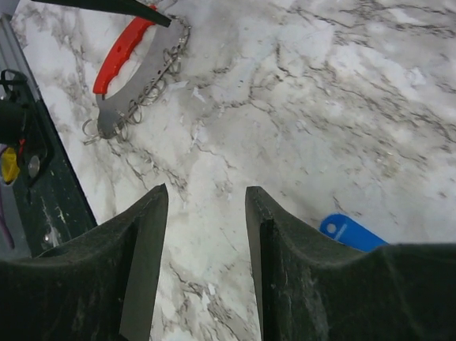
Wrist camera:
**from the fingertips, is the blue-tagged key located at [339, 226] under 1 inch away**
Nope.

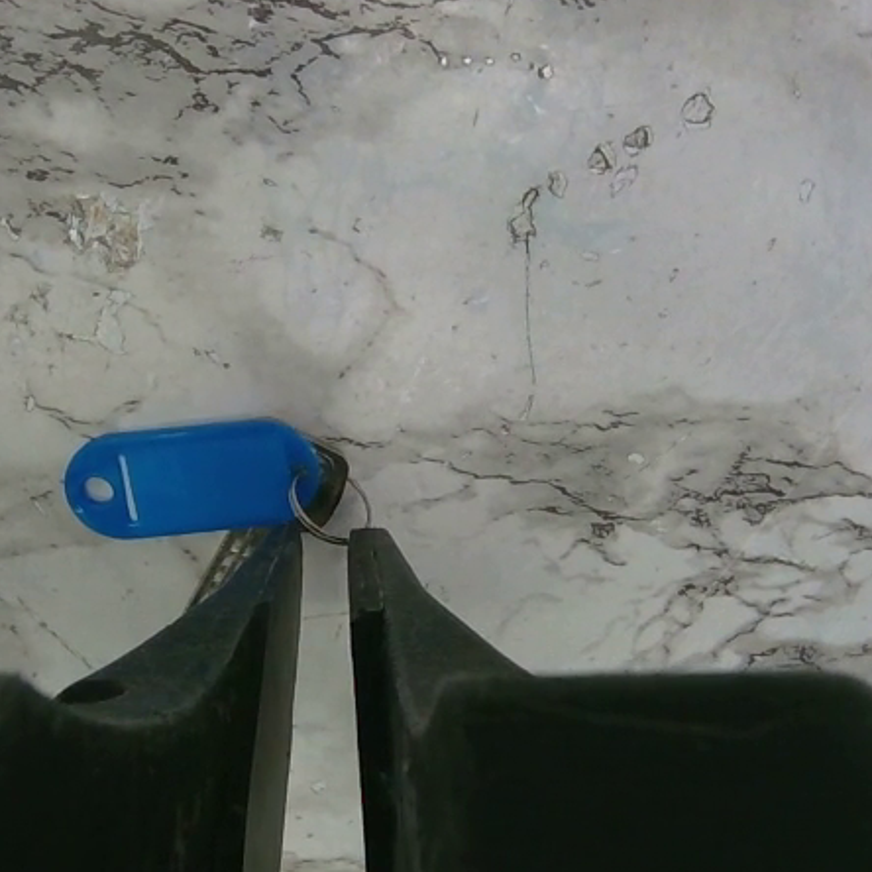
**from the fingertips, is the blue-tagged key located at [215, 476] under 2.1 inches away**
Yep.

